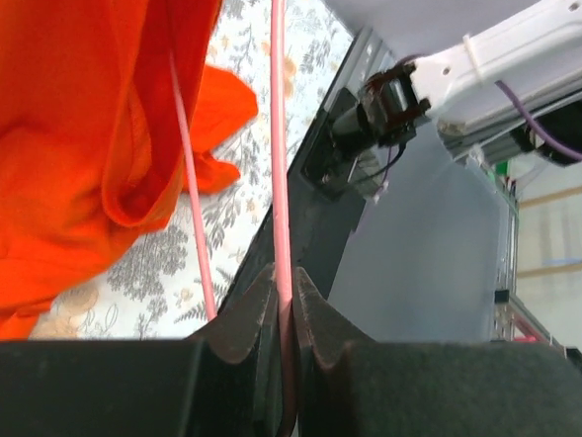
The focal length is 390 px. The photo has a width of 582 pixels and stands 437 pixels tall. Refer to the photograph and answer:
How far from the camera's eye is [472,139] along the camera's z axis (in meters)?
0.781

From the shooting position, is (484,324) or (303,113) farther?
(484,324)

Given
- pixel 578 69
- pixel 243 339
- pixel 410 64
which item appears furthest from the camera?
pixel 578 69

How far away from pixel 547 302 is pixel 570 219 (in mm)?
571

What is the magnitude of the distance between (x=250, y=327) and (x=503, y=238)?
2.943 ft

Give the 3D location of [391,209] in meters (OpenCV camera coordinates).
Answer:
(0.160, -0.015, 0.618)

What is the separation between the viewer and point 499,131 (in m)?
0.747

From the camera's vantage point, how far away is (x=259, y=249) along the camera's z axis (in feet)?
1.430

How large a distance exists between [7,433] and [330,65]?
0.649 m

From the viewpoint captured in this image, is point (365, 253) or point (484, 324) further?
point (484, 324)

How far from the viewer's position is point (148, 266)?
1.156 ft

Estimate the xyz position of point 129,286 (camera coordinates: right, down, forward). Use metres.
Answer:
(-0.141, 0.059, 0.337)

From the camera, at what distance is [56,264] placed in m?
0.281

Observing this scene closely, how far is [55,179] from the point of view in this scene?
0.875ft

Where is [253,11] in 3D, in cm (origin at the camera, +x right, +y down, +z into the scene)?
(-5.2, -28.7, 53.9)

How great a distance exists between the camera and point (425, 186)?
2.300 ft

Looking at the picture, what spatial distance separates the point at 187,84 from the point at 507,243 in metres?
0.825

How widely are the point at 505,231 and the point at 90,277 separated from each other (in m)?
0.851

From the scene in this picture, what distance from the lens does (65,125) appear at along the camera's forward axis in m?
0.262

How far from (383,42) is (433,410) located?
2.663ft

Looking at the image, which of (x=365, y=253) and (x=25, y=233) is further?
(x=365, y=253)

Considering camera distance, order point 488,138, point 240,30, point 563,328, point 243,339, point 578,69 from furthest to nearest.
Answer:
point 563,328 → point 488,138 → point 578,69 → point 240,30 → point 243,339

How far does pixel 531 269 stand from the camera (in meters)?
2.344
